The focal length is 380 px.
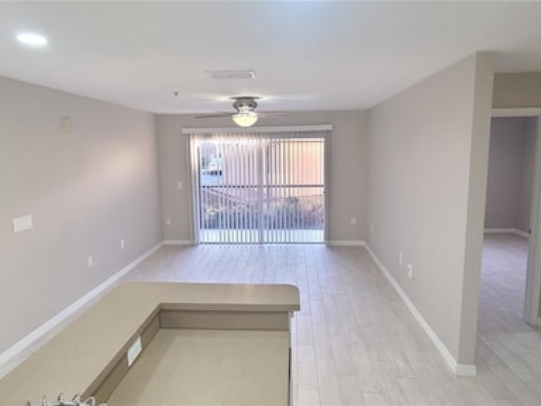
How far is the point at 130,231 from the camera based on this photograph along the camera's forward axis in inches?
210

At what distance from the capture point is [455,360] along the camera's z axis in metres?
2.83

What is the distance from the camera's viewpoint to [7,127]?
9.67ft

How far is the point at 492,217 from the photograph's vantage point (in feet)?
24.6

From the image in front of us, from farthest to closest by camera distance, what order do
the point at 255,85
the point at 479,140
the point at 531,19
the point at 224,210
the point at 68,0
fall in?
the point at 224,210 → the point at 255,85 → the point at 479,140 → the point at 531,19 → the point at 68,0

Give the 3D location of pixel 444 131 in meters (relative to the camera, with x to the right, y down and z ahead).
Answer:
(1.37, -0.56, 3.03)

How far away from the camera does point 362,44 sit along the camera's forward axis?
2215 millimetres

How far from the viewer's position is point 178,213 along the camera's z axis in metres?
6.64

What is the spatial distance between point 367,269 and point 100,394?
4.43 meters

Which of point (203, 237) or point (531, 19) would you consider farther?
point (203, 237)

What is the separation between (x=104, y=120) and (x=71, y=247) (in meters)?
1.60

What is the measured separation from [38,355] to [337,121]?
5.66 metres

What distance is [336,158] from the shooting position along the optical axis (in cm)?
637

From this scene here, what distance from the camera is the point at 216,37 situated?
204 cm

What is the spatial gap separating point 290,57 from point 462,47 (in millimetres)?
1043

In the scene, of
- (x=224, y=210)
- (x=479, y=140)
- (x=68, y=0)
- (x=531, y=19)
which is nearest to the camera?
(x=68, y=0)

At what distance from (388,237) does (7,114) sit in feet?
14.0

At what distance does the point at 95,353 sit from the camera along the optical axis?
1.26m

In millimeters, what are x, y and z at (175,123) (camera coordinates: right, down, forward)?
(-1613, -1344, 6365)

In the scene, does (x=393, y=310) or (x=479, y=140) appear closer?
(x=479, y=140)

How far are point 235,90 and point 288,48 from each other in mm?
1689

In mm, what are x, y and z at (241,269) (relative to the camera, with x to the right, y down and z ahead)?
(-404, 922, 5217)

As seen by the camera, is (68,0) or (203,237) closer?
(68,0)
